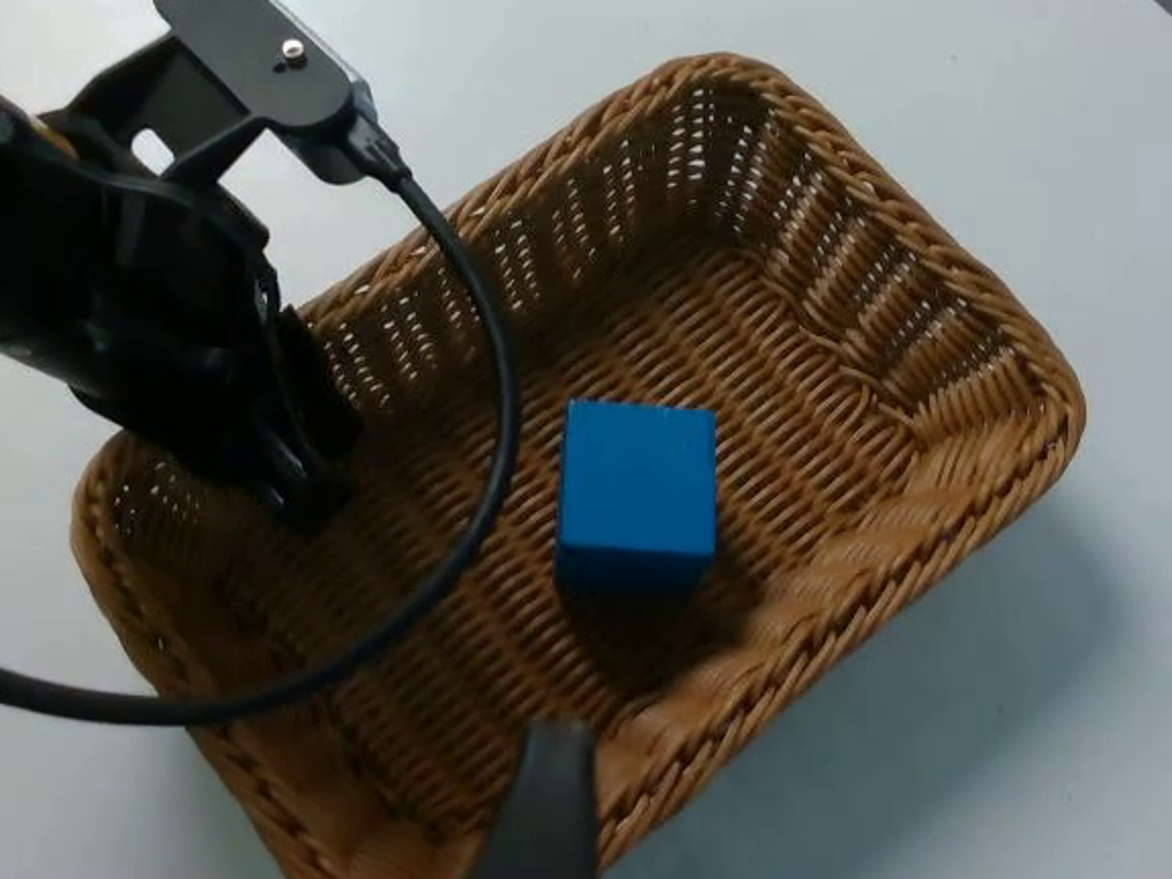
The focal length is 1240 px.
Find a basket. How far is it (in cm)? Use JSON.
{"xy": [698, 247], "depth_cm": 49.5}
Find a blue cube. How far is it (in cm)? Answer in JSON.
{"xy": [634, 535], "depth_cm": 39.4}
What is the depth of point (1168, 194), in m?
0.522
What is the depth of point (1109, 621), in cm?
45.9
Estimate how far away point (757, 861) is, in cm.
42.6
